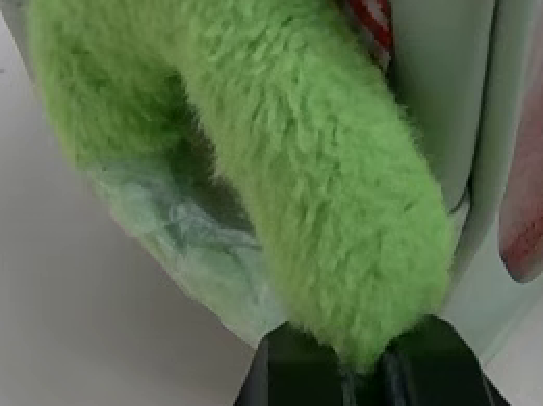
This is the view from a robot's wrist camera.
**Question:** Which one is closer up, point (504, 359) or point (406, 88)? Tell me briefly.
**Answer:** Point (406, 88), by the look of it.

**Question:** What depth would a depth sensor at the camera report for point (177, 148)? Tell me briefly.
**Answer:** 10.6 cm, roughly.

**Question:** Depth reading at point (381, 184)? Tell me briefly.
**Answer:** Estimated at 7.8 cm.

